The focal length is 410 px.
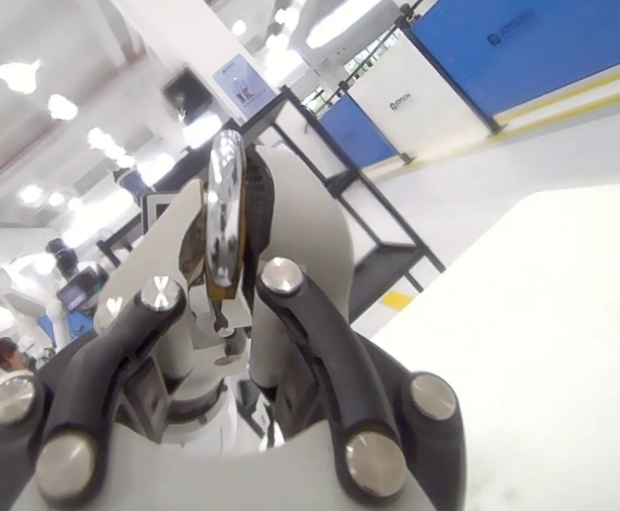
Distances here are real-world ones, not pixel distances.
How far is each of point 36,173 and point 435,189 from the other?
4.94 metres

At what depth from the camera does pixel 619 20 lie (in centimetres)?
206.9

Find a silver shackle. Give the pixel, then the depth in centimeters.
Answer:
[224,200], 10.3 centimeters

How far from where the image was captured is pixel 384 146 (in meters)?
4.55

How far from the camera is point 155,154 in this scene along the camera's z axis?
218.72 inches

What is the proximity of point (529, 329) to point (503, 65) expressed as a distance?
2844mm

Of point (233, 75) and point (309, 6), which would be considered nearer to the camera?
point (233, 75)

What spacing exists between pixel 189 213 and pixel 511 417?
1.302 feet

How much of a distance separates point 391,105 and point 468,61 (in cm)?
108.5

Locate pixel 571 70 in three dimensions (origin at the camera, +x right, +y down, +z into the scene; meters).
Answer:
(1.534, -1.077, 2.475)

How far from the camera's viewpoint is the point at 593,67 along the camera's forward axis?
7.751 feet

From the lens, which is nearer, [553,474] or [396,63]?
[553,474]

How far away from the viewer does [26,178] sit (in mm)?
4855

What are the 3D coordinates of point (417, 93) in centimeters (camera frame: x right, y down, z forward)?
(93.5, -139.6, 356.4)

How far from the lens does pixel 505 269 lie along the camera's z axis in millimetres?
597

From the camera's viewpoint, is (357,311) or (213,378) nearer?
(213,378)

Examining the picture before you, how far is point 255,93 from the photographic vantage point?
3.57 meters

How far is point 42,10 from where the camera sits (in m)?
3.10
